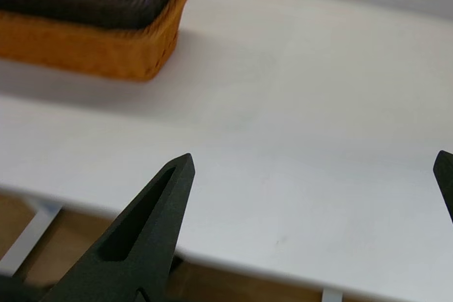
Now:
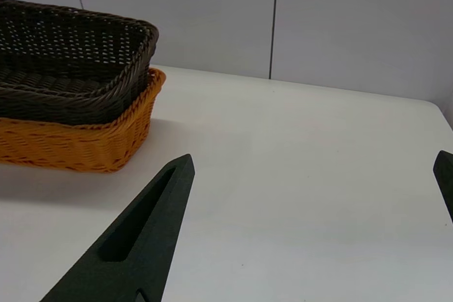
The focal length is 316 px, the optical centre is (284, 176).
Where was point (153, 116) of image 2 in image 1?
[181, 26]
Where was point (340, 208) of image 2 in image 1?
[361, 132]
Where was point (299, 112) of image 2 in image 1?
[329, 31]
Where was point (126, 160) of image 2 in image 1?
[156, 70]
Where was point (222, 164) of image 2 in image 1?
[249, 80]
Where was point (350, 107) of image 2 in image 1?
[383, 29]
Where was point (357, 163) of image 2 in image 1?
[383, 89]
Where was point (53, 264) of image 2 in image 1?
[100, 161]
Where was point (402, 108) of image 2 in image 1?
[439, 33]
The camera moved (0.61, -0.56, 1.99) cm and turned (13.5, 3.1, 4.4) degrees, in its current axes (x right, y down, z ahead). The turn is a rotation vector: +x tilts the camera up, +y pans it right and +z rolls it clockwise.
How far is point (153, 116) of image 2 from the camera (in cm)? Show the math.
Match in image 1: (181, 26)
Lens distortion: small
Without the rotation = (181, 26) rotated by (-13.5, -3.1, -4.4) degrees = (162, 116)
Disparity in x = 162 − 153 = 9 px, too small to triangulate
Depth ≈ 49.5 cm
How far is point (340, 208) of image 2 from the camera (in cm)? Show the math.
Match in image 1: (361, 132)
Lens distortion: small
Without the rotation = (361, 132) rotated by (-13.5, -3.1, -4.4) degrees = (342, 202)
Disparity in y = 202 − 208 = -6 px, too small to triangulate
Depth ≈ 36.4 cm
